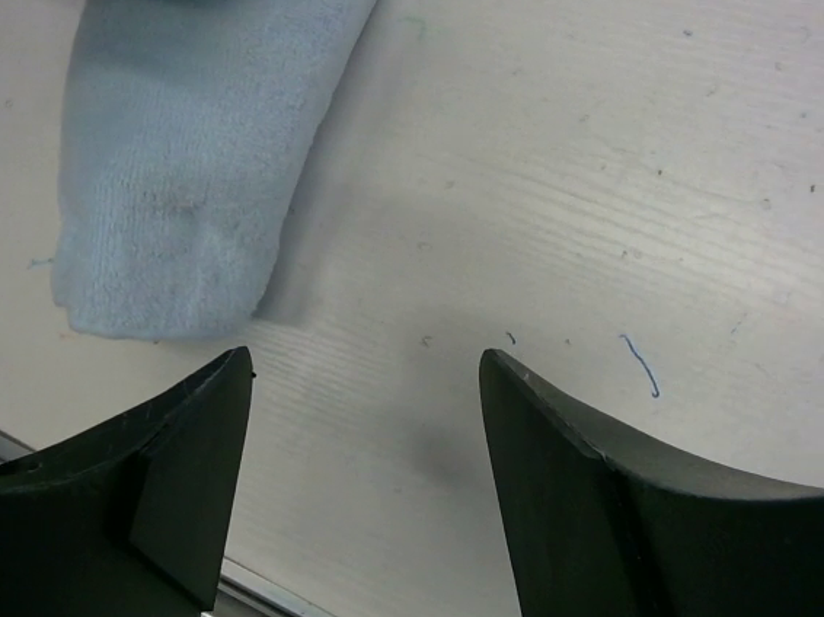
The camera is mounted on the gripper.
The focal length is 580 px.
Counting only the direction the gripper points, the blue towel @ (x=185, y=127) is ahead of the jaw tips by 7.3 centimetres.
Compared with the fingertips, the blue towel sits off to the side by 5.6 centimetres left.
